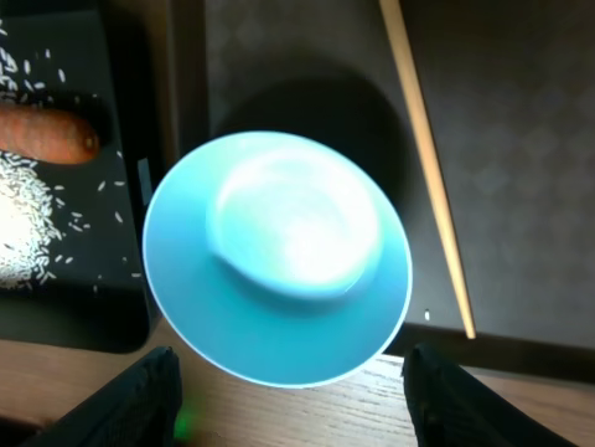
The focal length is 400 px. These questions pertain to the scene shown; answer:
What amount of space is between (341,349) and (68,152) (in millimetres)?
165

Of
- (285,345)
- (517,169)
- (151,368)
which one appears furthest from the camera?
(285,345)

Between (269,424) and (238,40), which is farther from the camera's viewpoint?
(269,424)

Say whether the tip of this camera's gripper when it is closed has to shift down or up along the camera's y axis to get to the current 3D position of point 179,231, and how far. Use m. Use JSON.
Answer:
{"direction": "up", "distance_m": 0.030}

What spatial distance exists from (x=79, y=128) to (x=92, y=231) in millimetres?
70

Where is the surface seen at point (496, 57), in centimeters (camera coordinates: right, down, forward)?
(8.4, -7.0, 17.0)

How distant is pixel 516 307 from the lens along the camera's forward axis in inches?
7.97

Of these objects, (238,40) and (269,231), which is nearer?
(238,40)

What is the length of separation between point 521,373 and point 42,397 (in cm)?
33.4

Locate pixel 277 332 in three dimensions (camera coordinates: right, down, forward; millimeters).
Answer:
(-11, 57, 212)

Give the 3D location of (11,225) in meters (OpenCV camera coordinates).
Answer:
(-0.183, 0.001, 0.252)

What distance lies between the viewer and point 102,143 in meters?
0.220

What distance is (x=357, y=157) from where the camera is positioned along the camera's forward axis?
19.5 centimetres

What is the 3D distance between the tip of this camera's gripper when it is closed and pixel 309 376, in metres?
0.099

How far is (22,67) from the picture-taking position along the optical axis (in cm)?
21.6

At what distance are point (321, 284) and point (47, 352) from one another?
0.218 m

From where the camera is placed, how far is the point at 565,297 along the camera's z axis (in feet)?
0.642

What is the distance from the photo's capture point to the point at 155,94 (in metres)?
0.207

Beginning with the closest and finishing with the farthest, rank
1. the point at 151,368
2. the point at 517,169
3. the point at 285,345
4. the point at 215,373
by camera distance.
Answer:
1. the point at 151,368
2. the point at 517,169
3. the point at 285,345
4. the point at 215,373

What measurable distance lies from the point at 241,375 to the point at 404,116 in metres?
0.143

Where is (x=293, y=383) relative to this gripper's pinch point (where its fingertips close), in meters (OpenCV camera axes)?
(0.001, 0.040, 0.091)

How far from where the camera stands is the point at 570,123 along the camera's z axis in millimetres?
172

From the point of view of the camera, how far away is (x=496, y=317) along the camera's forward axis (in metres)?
0.206

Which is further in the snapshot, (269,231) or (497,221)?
(269,231)

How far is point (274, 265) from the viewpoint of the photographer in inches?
8.71

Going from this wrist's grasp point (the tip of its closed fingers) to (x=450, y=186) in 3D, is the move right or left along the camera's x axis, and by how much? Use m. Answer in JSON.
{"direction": "right", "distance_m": 0.075}

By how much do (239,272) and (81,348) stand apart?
98 millimetres
